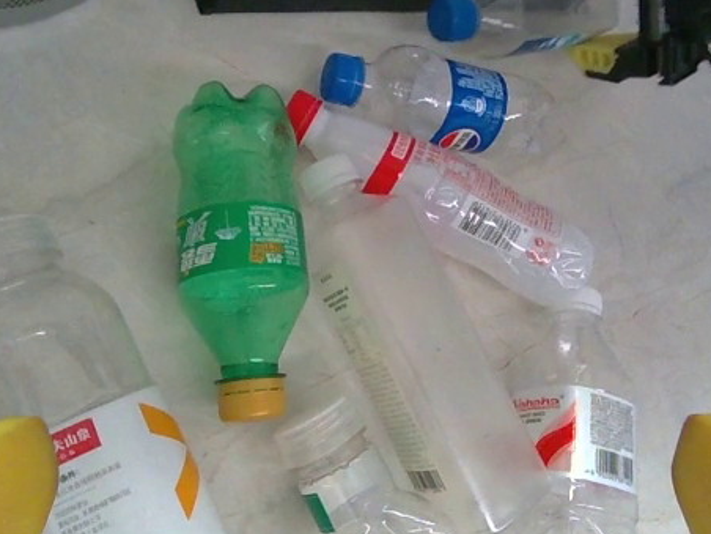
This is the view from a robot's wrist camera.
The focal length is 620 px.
**Starting your eye at the green bottle located at (244,276) in the image and moving it to the Wahaha bottle located at (44,344), does your gaze move left or right?**
left

**If the green bottle located at (244,276) had been mistakenly moved to exactly where the Wahaha bottle located at (44,344) is, which way would it need to go back in the image, left or right?**
right

